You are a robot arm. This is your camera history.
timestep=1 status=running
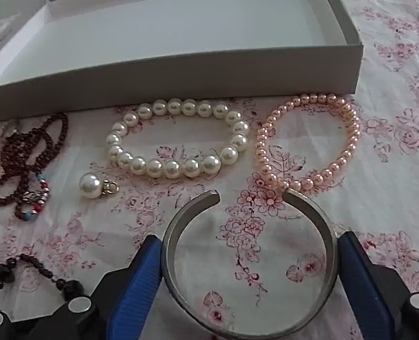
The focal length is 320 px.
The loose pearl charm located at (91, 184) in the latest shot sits 155 millimetres from the camera.
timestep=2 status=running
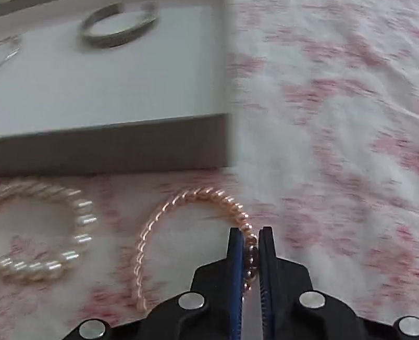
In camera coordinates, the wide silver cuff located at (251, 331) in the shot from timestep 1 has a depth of 109 millimetres.
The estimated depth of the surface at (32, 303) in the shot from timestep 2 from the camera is 119 millimetres.
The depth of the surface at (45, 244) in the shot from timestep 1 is 147 millimetres.
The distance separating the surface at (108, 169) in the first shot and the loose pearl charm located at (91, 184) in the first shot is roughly 19 millimetres.
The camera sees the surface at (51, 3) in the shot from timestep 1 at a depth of 337 millimetres.
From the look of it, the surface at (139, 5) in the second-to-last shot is 304 millimetres from the camera.
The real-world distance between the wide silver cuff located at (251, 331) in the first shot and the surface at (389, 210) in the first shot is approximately 80 millimetres.
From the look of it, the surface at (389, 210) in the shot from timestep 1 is 128 millimetres from the camera.
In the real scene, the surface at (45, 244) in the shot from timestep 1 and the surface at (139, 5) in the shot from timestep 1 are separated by 262 millimetres, point to point.
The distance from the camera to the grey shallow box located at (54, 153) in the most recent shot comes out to 141 millimetres.
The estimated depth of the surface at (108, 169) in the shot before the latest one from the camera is 171 millimetres.
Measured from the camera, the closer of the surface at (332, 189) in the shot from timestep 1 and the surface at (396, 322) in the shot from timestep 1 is the surface at (396, 322) in the shot from timestep 1.
